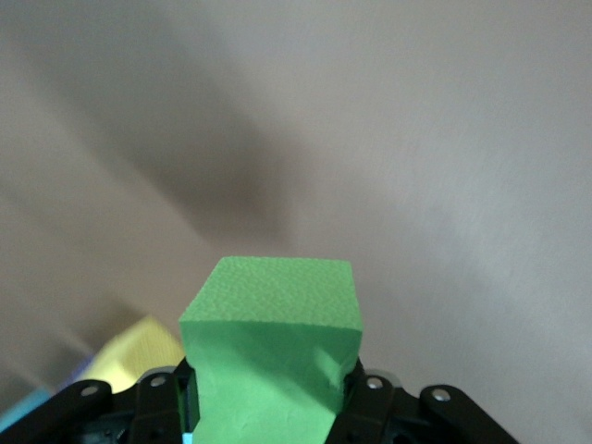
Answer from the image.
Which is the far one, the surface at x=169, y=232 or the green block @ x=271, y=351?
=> The surface at x=169, y=232 is farther.
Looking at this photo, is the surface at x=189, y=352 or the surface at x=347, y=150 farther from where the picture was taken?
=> I'd go with the surface at x=347, y=150.
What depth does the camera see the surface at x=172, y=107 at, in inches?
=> The depth is 9.6 in.
